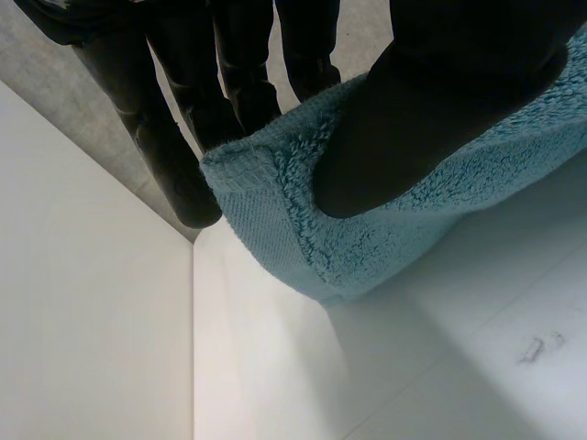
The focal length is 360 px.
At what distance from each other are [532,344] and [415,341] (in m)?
0.07

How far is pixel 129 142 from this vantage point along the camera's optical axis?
633mm

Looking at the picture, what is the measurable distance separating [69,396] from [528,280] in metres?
0.34

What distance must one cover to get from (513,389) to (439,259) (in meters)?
0.10

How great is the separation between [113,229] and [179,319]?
0.16m

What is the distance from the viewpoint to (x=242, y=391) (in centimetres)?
32.9

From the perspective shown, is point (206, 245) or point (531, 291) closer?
point (531, 291)

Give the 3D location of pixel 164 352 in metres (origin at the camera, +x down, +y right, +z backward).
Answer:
(0.146, -0.146, -0.403)

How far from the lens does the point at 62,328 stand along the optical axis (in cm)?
31.7

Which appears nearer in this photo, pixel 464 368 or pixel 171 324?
pixel 464 368

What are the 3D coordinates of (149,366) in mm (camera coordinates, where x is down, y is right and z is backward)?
(147, -149, -367)

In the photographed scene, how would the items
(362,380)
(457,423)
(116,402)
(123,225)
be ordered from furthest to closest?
(123,225) → (116,402) → (362,380) → (457,423)

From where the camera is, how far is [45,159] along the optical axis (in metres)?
0.49

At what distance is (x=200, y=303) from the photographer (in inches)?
20.15

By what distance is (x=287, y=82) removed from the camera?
0.66 m

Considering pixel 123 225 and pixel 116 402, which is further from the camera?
pixel 123 225

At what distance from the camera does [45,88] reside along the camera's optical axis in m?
0.57

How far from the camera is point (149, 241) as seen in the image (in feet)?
1.88

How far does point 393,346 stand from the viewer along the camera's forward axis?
0.802 feet

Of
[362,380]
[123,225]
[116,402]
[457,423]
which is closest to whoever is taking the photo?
[457,423]

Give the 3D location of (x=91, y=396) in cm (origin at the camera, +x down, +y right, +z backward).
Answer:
(14.2, -16.6, -29.1)

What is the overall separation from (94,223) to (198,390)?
26.2 cm

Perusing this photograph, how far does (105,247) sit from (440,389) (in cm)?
42.3
